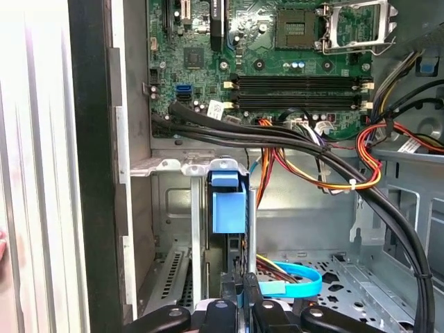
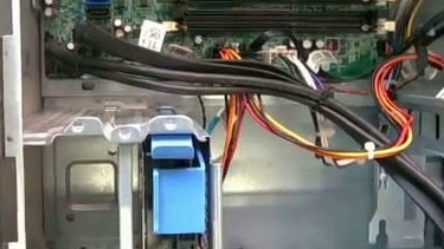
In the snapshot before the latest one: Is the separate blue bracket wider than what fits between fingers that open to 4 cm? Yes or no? No
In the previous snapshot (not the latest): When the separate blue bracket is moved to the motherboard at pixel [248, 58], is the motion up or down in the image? Up
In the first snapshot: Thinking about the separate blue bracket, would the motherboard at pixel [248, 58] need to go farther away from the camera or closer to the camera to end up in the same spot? Closer
